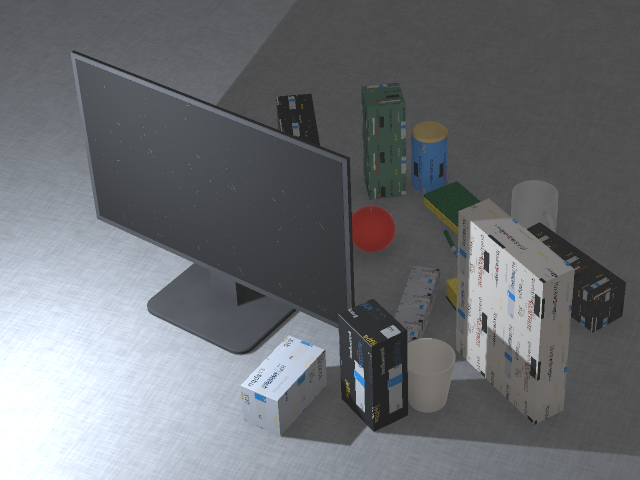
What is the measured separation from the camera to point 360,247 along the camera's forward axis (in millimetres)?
2708

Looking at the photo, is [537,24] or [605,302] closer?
[605,302]

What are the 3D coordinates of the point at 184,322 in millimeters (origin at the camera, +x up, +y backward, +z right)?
(-137, -2594, -225)

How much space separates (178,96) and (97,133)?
239 mm

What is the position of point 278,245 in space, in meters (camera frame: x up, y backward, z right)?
(-0.009, -2.450, -0.065)

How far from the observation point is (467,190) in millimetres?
2827

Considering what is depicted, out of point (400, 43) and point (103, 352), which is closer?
point (103, 352)

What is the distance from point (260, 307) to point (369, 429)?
33.3 centimetres

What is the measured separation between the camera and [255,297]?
2637mm

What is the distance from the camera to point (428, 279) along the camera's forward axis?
2615mm

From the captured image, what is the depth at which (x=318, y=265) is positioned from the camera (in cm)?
241.5

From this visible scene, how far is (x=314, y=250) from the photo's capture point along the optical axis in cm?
240.2

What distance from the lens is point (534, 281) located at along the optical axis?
7.329 feet

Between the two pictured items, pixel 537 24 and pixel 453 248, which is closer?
pixel 453 248

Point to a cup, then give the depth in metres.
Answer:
[429, 373], 2.450 metres

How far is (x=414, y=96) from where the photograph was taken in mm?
3122

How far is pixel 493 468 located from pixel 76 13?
1.60m

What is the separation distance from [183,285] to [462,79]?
0.82 m
